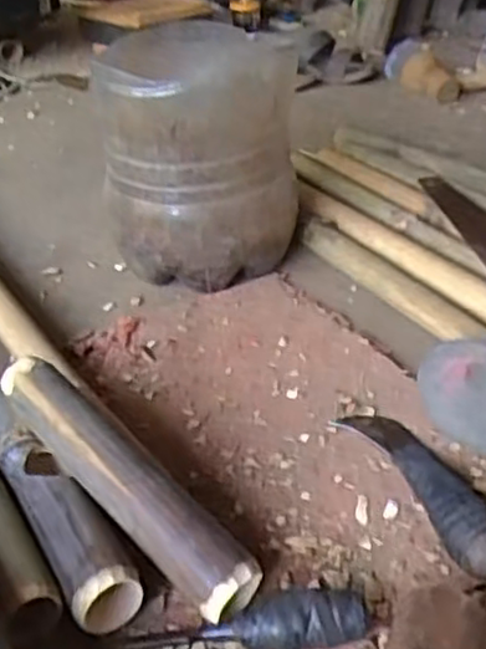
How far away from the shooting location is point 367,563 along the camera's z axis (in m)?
0.64

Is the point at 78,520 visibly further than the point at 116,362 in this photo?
No

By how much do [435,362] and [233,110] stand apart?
34.1 centimetres

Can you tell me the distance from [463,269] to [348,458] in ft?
1.02

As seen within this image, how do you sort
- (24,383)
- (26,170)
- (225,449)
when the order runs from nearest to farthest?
(24,383), (225,449), (26,170)

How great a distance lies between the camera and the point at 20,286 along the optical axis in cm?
101.6

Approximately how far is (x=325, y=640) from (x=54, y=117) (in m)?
1.24

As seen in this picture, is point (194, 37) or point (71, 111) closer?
point (194, 37)

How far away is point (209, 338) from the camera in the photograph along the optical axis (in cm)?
88.8

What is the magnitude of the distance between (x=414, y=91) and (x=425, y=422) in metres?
0.90

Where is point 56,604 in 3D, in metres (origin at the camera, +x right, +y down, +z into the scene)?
(-0.130, 0.195, 0.589)

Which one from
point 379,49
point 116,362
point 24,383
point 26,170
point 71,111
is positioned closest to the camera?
point 24,383

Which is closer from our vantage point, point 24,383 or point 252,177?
point 24,383

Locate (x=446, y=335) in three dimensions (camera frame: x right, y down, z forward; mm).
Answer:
(212, 10, 848)

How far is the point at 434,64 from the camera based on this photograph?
1.49m

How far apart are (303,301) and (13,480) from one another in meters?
0.41

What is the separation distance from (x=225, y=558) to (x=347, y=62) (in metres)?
1.33

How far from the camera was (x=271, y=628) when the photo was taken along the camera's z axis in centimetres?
57.1

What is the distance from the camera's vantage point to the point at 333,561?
2.114 feet

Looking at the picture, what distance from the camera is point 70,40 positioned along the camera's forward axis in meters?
1.92

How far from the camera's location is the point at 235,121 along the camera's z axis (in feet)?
2.87

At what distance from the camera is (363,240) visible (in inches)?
39.45

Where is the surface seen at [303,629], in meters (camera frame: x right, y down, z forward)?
(0.041, 0.202, 0.565)
